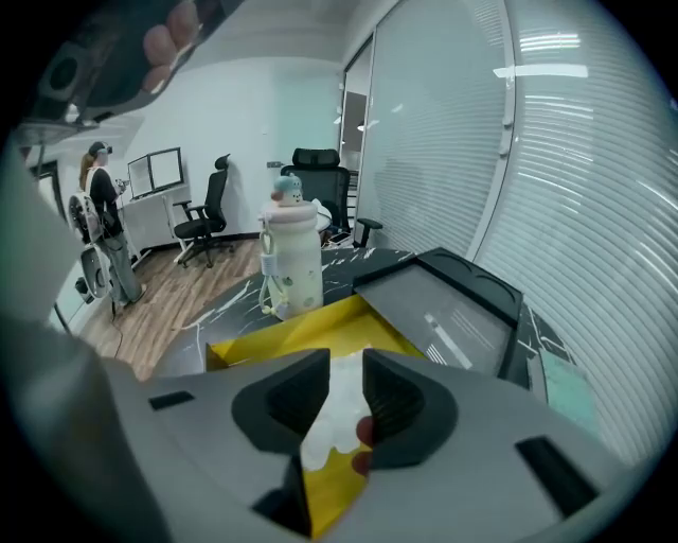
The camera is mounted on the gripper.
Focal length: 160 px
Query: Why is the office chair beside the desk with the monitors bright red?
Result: It isn't red; the chair by that desk is black.
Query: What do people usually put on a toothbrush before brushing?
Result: Toothpaste
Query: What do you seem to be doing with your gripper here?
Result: I seem to be handling a white item at a yellow box on a table.
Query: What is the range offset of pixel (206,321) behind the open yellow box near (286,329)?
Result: I'd say 2.7 centimetres.
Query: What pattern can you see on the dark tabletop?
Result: It has white, marble-like veins running across it.
